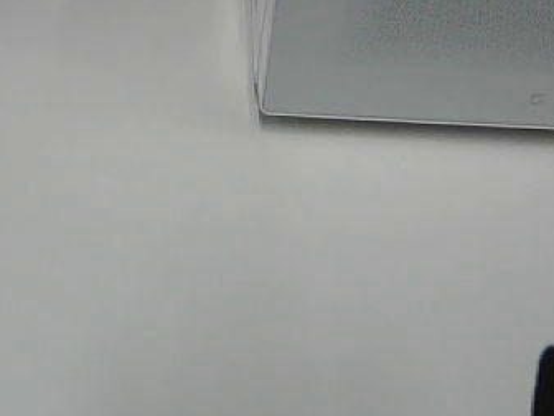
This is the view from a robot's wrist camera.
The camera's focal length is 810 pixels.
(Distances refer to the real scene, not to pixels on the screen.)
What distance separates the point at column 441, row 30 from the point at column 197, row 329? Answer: around 22.0 cm
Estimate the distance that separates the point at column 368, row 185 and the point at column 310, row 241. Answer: around 5.9 cm
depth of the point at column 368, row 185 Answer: around 50.3 cm
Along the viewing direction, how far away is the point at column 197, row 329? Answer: around 42.7 cm
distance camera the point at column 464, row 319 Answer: around 44.3 cm
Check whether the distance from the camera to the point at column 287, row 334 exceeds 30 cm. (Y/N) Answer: Y
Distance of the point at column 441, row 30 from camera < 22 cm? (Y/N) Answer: N
